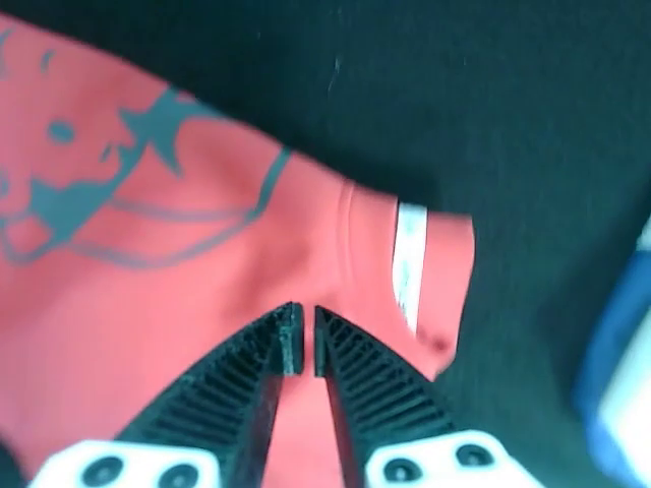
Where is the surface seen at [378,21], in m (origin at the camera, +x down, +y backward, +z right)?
(-0.095, -0.196, 0.016)

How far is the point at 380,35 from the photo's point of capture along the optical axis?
0.644 ft

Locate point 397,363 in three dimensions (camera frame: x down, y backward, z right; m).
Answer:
(0.027, -0.105, 0.013)

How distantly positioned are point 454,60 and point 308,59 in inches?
2.47

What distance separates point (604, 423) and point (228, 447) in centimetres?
16.5

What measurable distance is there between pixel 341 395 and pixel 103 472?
45mm

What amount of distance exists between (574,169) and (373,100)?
0.095 m

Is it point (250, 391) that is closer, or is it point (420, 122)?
point (250, 391)

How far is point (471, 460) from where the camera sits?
0.078 meters

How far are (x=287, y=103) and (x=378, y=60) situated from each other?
0.043 m

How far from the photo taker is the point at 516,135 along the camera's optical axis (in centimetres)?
20.3

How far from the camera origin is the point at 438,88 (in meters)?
0.200

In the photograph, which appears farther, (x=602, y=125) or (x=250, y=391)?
(x=602, y=125)

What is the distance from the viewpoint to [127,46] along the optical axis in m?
0.189

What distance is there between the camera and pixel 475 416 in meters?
0.209

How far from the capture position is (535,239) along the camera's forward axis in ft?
0.678

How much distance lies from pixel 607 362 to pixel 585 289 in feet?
0.107

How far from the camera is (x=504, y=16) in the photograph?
200 mm

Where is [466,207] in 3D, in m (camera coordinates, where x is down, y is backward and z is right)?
(-0.016, -0.203, 0.056)

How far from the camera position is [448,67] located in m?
0.199
